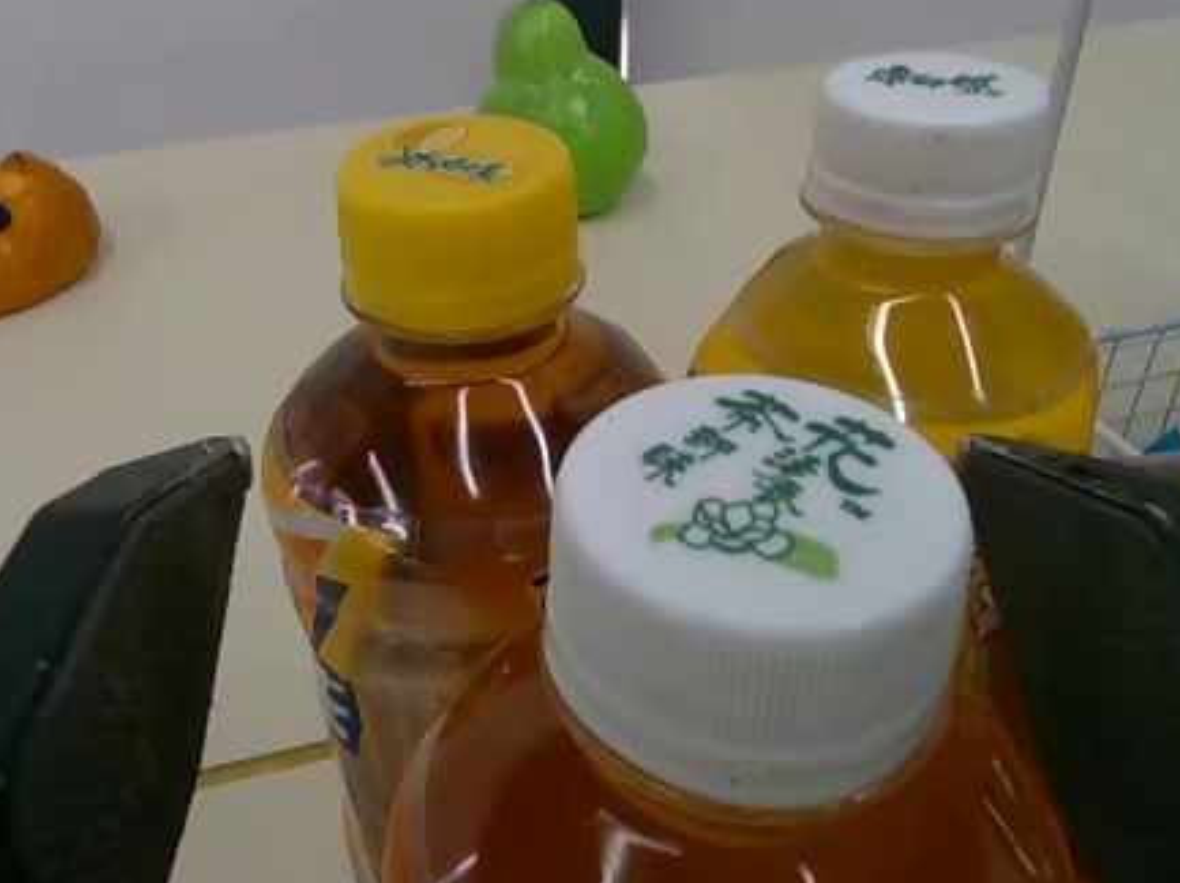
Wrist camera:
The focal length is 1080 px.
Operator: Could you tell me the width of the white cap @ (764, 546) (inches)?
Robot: 1.1 in
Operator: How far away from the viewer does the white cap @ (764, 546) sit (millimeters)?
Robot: 70 mm
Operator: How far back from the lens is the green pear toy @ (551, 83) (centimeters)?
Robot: 43.6 cm
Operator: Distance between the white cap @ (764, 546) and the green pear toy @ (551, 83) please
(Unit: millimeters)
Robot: 388 mm
